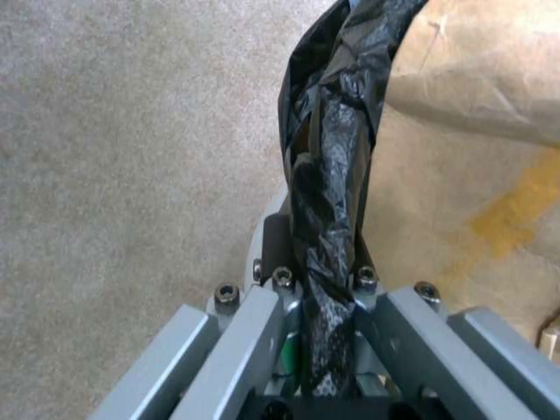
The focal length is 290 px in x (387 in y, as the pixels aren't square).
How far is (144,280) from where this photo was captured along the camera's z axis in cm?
30.9

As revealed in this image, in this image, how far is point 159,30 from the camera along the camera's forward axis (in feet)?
1.215

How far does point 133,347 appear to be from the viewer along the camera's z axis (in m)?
0.291

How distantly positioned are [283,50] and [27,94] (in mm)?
338

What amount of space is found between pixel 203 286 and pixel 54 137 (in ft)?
0.639

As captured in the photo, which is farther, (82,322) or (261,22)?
(261,22)

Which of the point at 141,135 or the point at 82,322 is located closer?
the point at 82,322

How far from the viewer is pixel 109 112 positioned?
32.2 cm

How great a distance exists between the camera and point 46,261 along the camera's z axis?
0.886 ft

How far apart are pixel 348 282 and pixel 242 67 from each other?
0.383m

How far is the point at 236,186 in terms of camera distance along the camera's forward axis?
1.255 ft

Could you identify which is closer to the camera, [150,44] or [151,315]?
[151,315]

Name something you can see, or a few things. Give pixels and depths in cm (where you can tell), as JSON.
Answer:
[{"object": "crumpled brown paper bag", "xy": [466, 175]}, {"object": "black bag", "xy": [326, 175], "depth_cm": 9.6}]

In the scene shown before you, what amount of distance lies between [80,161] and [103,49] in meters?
0.108

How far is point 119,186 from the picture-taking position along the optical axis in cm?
31.4

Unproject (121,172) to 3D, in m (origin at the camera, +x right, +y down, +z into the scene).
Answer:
(-0.177, -0.030, 0.317)

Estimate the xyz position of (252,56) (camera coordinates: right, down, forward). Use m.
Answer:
(-0.040, -0.175, 0.437)

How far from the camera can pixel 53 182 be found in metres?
0.284
